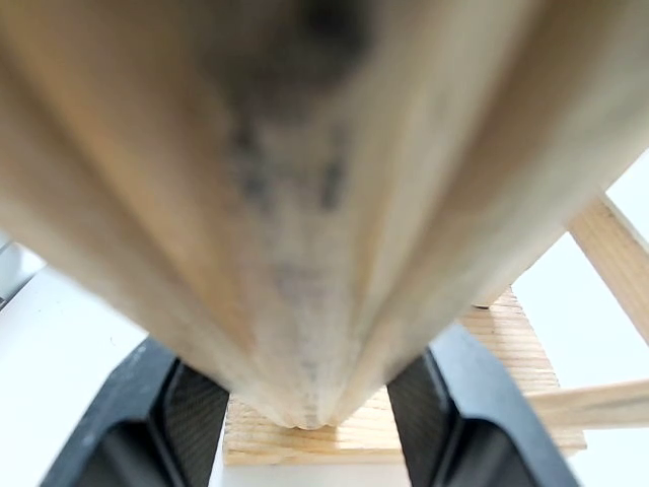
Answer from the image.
Roughly how far is the spot at pixel 155,349 from the spot at pixel 56,301 in the actual scene?
(A) 0.312 m
(B) 0.218 m
(C) 0.446 m
(B)
Quick one: the spot at pixel 155,349 or the spot at pixel 273,190, which is farther out from the camera?
(A) the spot at pixel 273,190
(B) the spot at pixel 155,349
(B)
What is the distance between the camera and the spot at pixel 49,295?
(A) 0.222 m
(B) 0.147 m
(C) 0.336 m
(A)
Say the depth of the spot at pixel 56,301.
(A) 0.143 m
(B) 0.093 m
(C) 0.221 m
(C)
